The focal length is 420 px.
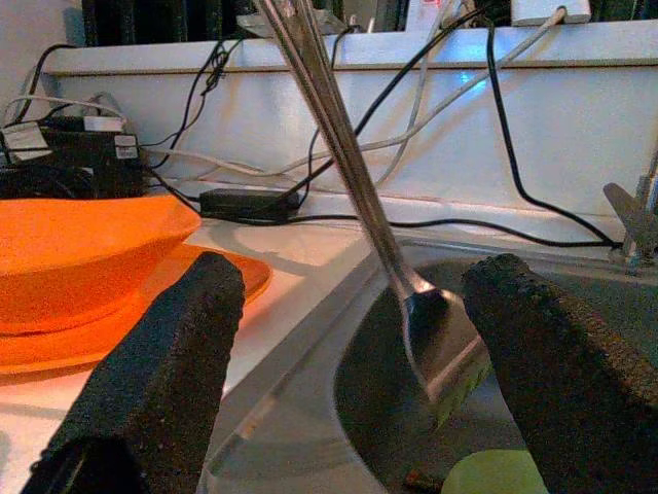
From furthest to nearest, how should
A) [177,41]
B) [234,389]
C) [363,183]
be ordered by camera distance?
[177,41] → [234,389] → [363,183]

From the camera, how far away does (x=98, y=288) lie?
0.750 ft

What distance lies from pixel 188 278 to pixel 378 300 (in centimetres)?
26.9

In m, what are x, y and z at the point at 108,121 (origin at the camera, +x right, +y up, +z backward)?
(-0.333, 0.184, -0.618)

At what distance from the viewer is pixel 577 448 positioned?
0.220ft

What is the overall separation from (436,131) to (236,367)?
399mm

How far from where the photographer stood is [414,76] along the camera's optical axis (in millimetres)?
496

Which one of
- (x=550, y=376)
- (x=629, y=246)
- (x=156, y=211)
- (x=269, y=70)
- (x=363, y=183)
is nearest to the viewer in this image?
(x=550, y=376)

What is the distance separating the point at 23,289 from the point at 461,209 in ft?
1.52

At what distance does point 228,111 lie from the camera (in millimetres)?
617

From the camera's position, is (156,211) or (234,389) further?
(156,211)

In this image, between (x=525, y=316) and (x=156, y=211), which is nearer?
(x=525, y=316)

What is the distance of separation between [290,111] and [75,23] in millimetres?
482

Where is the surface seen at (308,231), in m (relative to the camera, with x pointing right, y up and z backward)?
(-0.024, 0.016, -0.527)

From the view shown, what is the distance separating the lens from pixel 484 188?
1.689ft

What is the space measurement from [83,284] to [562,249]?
0.48m

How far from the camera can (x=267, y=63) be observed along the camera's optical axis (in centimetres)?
55.5

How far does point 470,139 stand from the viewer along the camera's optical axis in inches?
19.76

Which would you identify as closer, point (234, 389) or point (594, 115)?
point (234, 389)

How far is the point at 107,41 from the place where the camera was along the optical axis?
70.1 centimetres

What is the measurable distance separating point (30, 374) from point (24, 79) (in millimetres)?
699

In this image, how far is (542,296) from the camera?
7.7cm

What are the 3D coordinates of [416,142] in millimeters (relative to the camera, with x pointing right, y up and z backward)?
(114, 129, -524)
